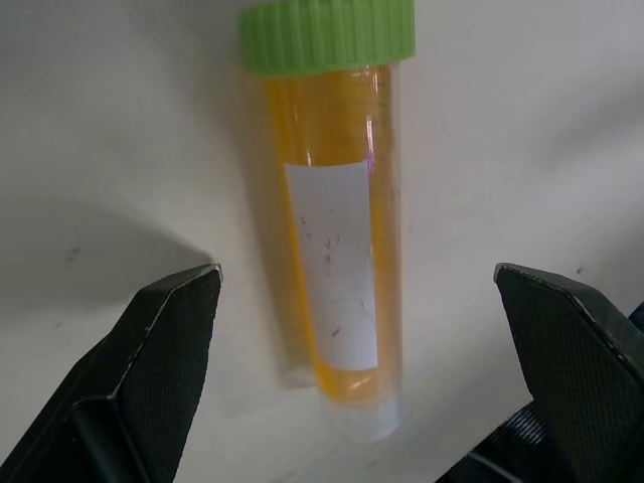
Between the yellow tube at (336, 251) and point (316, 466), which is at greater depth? Point (316, 466).
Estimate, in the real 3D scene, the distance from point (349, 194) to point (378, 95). 2.1 cm.
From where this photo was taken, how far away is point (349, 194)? 8.7 cm.
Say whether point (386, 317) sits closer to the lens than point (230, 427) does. Yes.
